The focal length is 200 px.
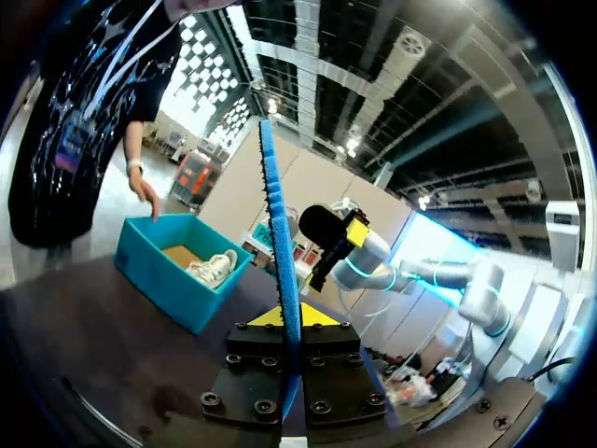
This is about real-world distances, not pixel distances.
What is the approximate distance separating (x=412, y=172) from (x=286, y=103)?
5494mm

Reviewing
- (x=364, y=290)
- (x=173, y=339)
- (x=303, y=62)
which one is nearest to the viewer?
(x=173, y=339)

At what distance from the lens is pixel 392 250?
6.774 feet

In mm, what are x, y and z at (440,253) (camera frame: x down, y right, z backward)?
(249, 1461, -1608)

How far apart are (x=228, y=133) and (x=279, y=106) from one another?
2361mm

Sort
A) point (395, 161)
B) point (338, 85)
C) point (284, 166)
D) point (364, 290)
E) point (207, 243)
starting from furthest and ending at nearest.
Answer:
point (395, 161) → point (338, 85) → point (284, 166) → point (364, 290) → point (207, 243)

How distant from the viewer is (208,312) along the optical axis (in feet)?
1.199

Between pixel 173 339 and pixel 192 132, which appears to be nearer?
pixel 173 339

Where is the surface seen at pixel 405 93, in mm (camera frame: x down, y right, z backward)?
(-3343, 2683, -3482)

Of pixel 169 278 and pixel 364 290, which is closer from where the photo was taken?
pixel 169 278

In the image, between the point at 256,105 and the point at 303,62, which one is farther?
the point at 256,105

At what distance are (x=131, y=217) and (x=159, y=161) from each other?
654.3 centimetres

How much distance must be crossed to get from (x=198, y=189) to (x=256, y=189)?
2047 mm

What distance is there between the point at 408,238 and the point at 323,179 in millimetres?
1207

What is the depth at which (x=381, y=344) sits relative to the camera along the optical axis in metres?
2.208

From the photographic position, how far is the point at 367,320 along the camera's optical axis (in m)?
2.152

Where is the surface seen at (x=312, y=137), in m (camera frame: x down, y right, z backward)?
(-3.726, 0.655, -7.454)

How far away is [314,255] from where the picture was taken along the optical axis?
2105 mm

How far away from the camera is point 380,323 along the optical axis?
220.6 cm

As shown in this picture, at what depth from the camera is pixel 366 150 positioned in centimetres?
684.2

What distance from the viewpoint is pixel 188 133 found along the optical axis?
5.727 meters

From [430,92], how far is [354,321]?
4.895m

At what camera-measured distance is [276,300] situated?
818mm
